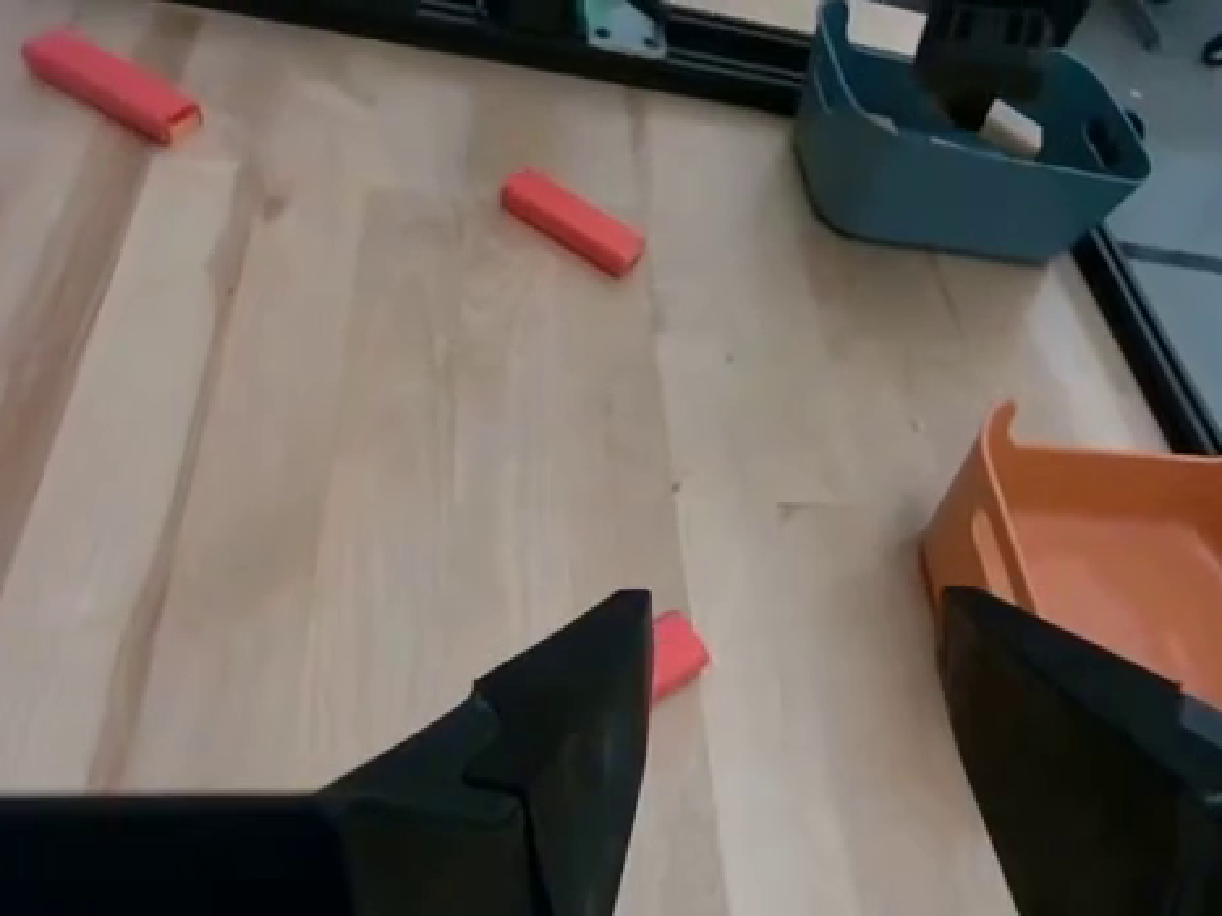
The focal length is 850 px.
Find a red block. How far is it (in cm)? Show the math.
Pixel: (673, 652)
Edge pixels: (680, 613), (680, 689)
Size in the image = 689 - 613 = 76 px
Actual size: about 2.8 cm
Distance = focal length * actual size / size in the image = 850 * 2.8 / 76 = 31.3 cm
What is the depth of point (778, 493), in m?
0.387
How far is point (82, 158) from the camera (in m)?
0.379
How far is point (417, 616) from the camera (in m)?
0.308
